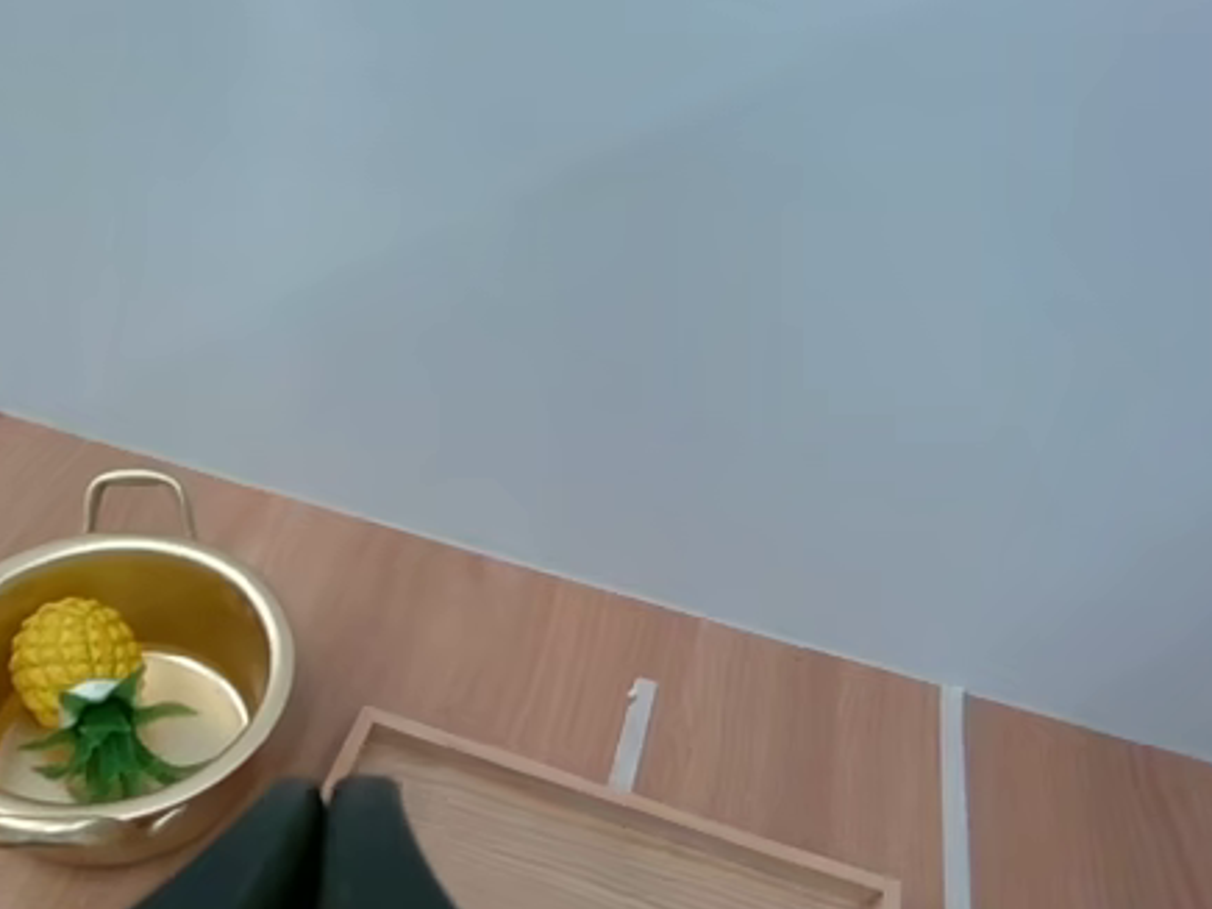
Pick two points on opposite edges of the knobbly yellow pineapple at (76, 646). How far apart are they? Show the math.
True size ≈ 5.7 cm
Edge pixels: (17, 689), (121, 615)
Apparent size = sqrt((121 - 17)^2 + (689 - 615)^2) = 128 px
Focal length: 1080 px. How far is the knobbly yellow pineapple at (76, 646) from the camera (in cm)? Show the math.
Distance from the camera = focal length * true size / apparent size = 1080 * 5.7 / 128 = 48.1 cm
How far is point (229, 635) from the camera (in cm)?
53.5
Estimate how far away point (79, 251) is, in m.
0.59
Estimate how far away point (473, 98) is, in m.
0.46
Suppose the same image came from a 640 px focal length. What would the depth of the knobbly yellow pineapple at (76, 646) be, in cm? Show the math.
Distance from the camera = focal length * true size / apparent size = 640 * 5.7 / 128 = 28.5 cm
